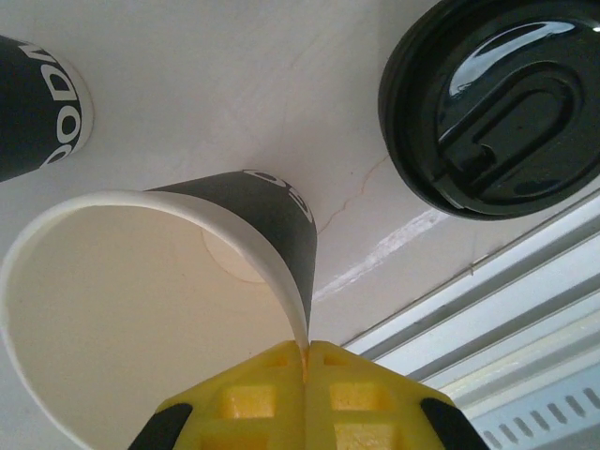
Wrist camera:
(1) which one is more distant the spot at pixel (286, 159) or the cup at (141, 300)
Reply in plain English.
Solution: It would be the spot at pixel (286, 159).
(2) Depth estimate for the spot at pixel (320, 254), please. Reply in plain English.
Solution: It's 215 mm away.
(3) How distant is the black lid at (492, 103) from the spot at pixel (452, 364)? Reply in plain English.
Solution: Estimated: 168 mm.
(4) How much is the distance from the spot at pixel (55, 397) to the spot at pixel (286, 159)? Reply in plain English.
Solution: Estimated: 143 mm.
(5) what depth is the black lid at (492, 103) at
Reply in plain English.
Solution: It's about 120 mm away.
